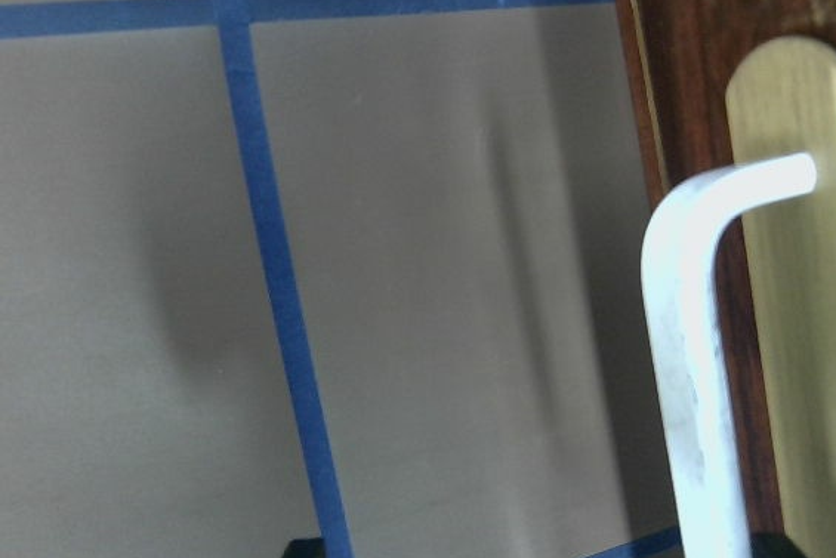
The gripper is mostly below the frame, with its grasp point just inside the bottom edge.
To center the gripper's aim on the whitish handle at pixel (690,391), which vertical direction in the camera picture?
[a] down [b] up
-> [b] up
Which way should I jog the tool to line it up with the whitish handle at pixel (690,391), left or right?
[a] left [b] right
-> [b] right
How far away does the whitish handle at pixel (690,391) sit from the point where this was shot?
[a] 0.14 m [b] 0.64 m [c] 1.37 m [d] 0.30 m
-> [a] 0.14 m
